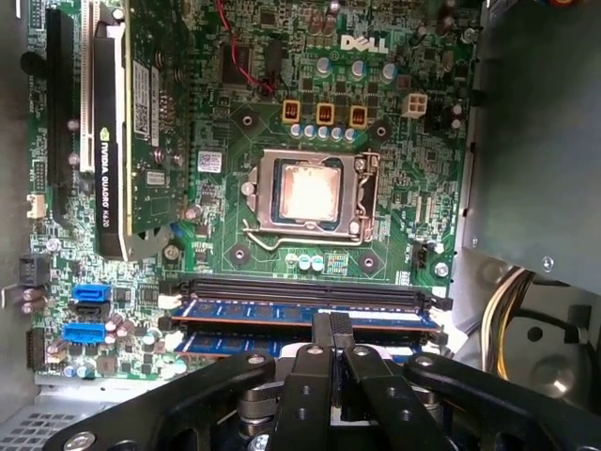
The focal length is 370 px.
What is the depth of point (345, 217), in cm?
20.9
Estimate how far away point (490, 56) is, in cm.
20.8
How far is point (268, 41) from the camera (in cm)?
19.9
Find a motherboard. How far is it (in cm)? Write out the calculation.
Location: (269, 143)
Opposite edges: (31, 189), (459, 189)
Apparent size = 459 - 31 = 428 px
Actual size: about 24.3 cm
Depth = focal length * actual size / apparent size = 370 * 24.3 / 428 = 21.0 cm
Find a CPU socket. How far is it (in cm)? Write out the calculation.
Location: (317, 194)
Opposite edges: (245, 196), (374, 200)
Apparent size = sqrt((374 - 245)^2 + (200 - 196)^2) = 129 px
Actual size: about 7.3 cm
Depth = focal length * actual size / apparent size = 370 * 7.3 / 129 = 20.9 cm
